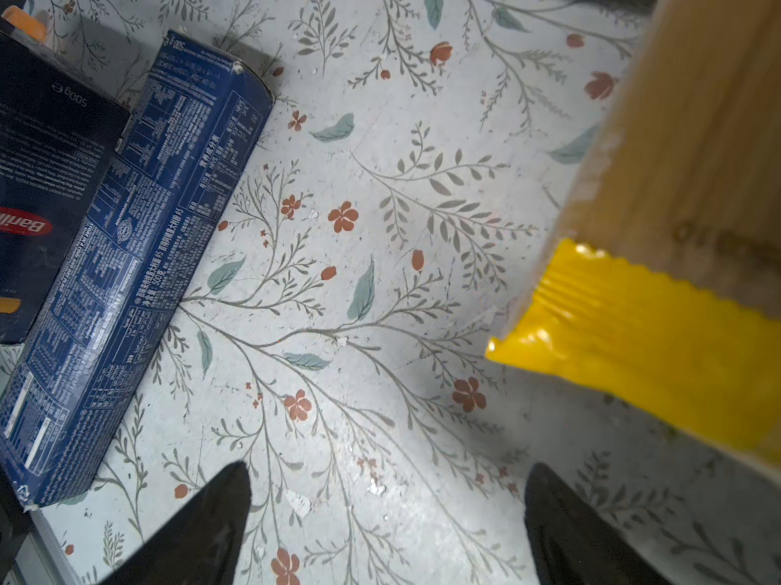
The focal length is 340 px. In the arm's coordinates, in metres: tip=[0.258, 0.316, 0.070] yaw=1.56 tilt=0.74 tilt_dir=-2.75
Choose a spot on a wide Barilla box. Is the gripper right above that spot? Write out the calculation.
Wide Barilla box: at (24, 197)
Where the gripper would land: (435, 443)
Offset right in the image: about -0.259 m
Offset up in the image: about 0.130 m
Image right, in the arm's axes = (cos(yaw), sin(yaw)) = (cos(1.56), sin(1.56)) = (0.011, 1.000)
Image up, in the arm's axes = (-sin(yaw), cos(yaw)) = (-1.000, 0.011)
Move = offset right * image right + offset up * image up = -0.259 * (0.011, 1.000) + 0.130 * (-1.000, 0.011) = (-0.133, -0.258) m
New position = tip + move = (0.258, 0.316) + (-0.133, -0.258) = (0.125, 0.058) m
Length of the move = sqrt((-0.133)^2 + (-0.258)^2) = 0.290 m
Lined up (within 0.02 m)? 0.290 >= 0.02, so no
